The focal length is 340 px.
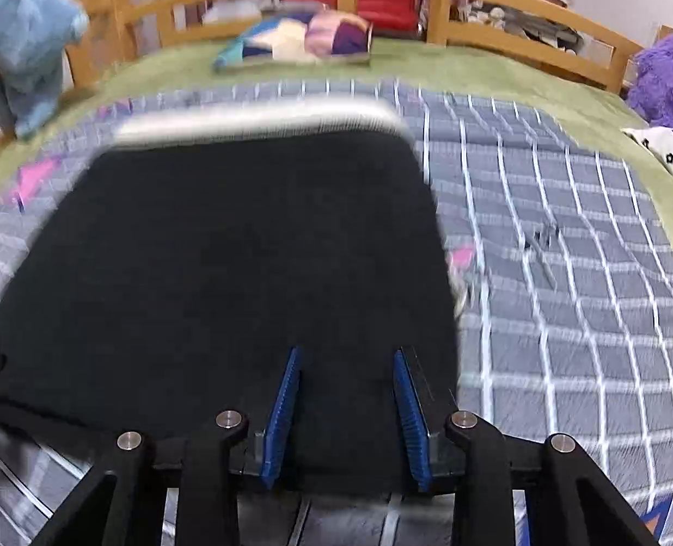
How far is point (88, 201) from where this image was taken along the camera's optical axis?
0.222 meters

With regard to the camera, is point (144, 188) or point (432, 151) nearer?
point (144, 188)

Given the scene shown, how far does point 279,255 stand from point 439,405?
0.119 metres

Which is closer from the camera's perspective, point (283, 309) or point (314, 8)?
point (283, 309)

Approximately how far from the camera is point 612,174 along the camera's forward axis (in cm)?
29.0

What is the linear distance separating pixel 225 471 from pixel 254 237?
143 mm

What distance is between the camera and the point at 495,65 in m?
0.717

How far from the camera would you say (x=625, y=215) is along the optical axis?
26.6 centimetres

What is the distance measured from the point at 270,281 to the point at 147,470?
0.117 meters

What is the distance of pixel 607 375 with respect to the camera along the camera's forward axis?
16.6 cm

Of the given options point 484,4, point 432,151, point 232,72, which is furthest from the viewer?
point 484,4

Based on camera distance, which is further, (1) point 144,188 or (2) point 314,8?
(2) point 314,8

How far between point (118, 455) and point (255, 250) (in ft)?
0.442

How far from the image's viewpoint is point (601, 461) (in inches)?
5.07

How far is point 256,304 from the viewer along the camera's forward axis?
0.529 feet

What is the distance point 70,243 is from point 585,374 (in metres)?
0.375

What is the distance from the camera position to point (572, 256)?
244 mm

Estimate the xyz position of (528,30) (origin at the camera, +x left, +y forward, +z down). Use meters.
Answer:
(-1.076, 1.301, -1.379)

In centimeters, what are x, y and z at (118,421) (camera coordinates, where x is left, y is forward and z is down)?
(10.4, 12.5, 7.1)

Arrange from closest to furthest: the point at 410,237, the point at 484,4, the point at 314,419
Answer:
1. the point at 314,419
2. the point at 410,237
3. the point at 484,4

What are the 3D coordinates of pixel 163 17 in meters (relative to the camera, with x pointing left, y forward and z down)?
(0.631, 0.824, -0.913)

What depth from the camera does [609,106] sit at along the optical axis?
2.142ft

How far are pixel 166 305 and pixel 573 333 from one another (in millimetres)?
261
